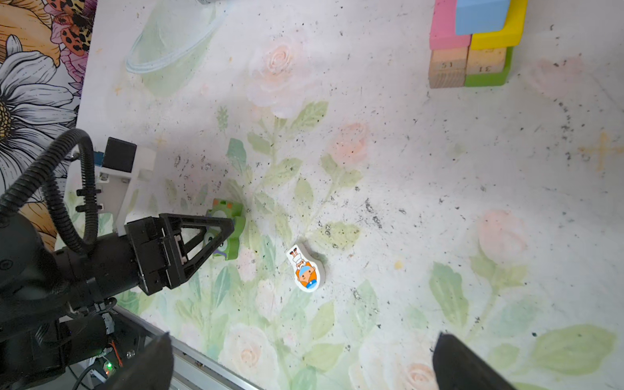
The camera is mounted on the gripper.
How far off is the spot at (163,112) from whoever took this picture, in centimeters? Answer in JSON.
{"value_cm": 45.1}
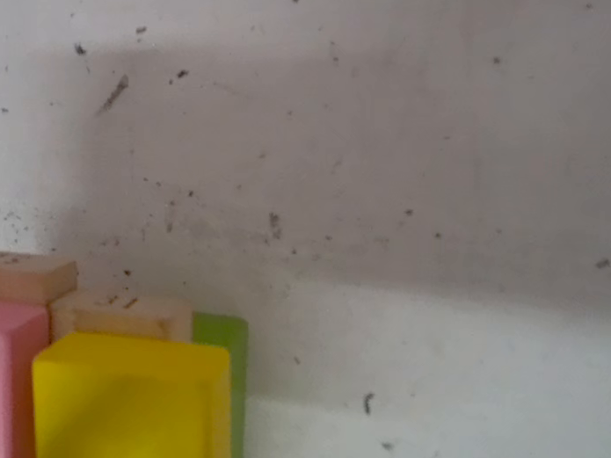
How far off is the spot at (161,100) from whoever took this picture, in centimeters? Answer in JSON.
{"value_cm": 13.9}
